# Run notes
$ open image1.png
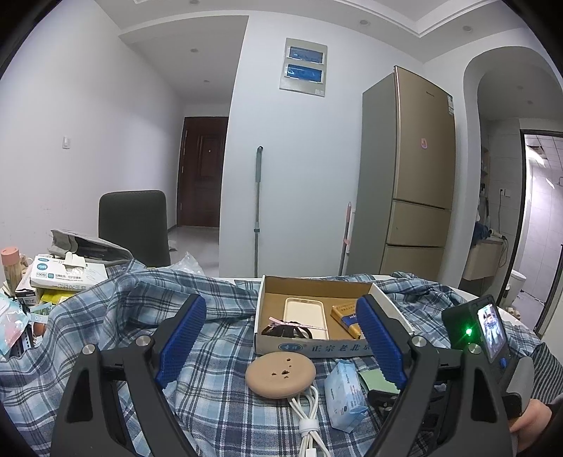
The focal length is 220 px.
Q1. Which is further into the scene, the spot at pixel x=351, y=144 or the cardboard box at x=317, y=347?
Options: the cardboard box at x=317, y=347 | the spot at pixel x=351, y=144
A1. the spot at pixel x=351, y=144

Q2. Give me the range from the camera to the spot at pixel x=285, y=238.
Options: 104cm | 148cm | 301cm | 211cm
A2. 148cm

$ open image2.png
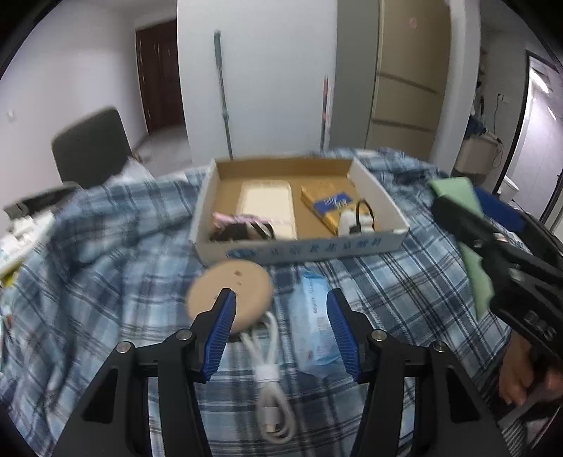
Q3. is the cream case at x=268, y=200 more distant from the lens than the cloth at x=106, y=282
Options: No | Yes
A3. Yes

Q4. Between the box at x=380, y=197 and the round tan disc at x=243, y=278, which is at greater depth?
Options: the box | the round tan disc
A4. the box

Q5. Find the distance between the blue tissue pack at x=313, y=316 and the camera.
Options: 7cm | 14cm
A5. 14cm

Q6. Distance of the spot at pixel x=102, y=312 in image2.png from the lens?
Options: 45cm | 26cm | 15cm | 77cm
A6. 15cm

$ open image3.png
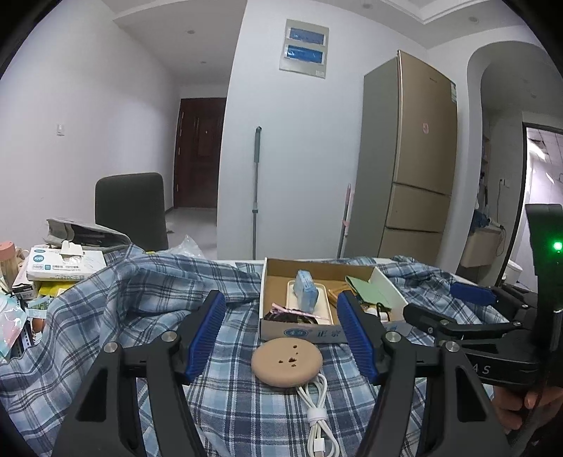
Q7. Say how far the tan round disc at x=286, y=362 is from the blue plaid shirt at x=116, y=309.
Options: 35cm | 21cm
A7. 21cm

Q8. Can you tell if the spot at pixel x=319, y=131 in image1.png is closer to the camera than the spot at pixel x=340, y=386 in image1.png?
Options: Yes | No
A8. No

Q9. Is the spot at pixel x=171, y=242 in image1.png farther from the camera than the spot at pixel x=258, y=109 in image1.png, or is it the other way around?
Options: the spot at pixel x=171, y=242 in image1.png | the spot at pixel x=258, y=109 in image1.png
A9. the spot at pixel x=171, y=242 in image1.png

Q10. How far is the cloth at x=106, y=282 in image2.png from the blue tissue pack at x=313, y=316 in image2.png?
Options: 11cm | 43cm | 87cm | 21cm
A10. 21cm

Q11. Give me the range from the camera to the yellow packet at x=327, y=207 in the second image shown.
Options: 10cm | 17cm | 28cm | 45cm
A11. 28cm

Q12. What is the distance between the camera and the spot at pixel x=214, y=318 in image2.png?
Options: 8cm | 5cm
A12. 8cm

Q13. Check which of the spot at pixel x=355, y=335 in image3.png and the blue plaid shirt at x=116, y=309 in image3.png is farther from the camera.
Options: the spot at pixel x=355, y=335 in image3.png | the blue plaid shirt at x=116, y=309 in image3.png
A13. the blue plaid shirt at x=116, y=309 in image3.png

